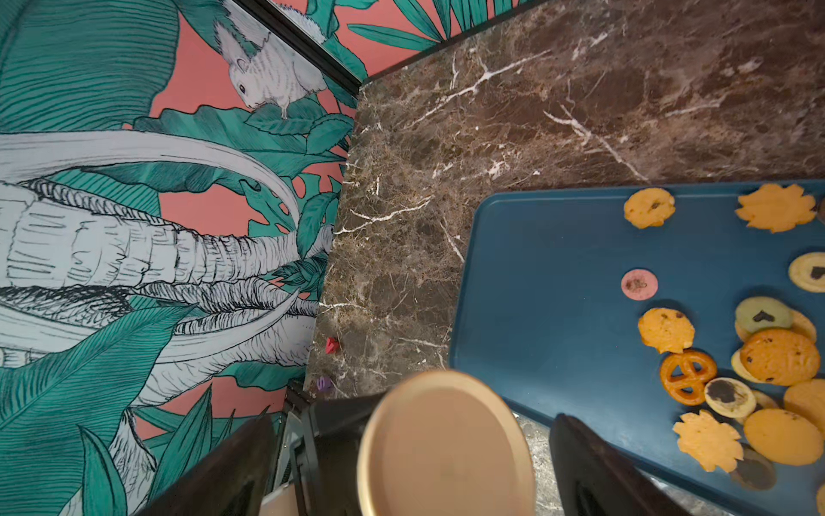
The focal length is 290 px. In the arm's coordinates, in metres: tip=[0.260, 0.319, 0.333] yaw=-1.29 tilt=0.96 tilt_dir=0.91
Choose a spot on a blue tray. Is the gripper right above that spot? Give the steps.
Blue tray: at (545, 334)
Where the gripper would land: (590, 373)
Offset right in the picture ≈ -0.043 m
Offset up in the picture ≈ 0.042 m
Picture right, in the arm's axes = (cos(yaw), sin(yaw)) = (cos(-1.29), sin(-1.29)) = (0.277, -0.961)
Picture up, in the arm's axes = (-sin(yaw), cos(yaw)) = (0.961, 0.277)
Move = offset right * picture right + offset up * picture up = -0.043 * (0.277, -0.961) + 0.042 * (0.961, 0.277) = (0.028, 0.053) m
Target = tip + move = (0.260, 0.319) + (0.028, 0.053) = (0.288, 0.372) m
Length of the move = sqrt(0.028^2 + 0.053^2) = 0.060 m
Lined up (within 0.02 m)? 0.060 >= 0.02, so no
